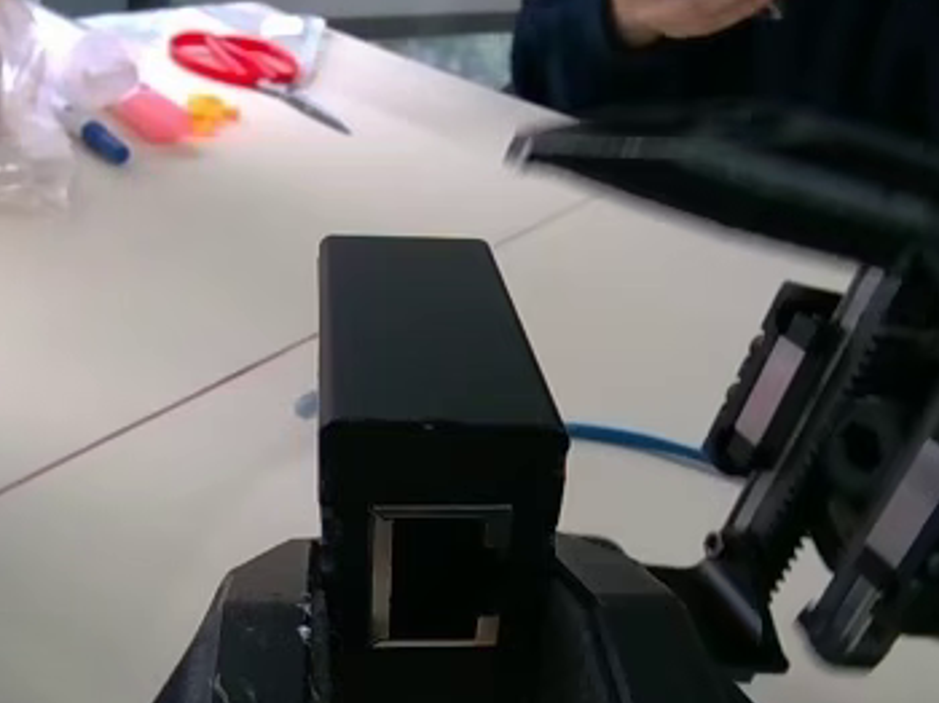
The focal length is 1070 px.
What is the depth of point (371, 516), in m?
0.086
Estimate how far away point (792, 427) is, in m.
0.167
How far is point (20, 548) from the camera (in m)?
0.268
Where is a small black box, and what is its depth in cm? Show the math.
Pixel: (444, 438)
Opposite edges: (323, 578), (545, 578)
Span in pixels = 545 - 323 = 222 px
Physical span ≈ 1.8 cm
Distance = focal length · physical span / span in pixels = 1070 · 1.8 / 222 = 8.7 cm
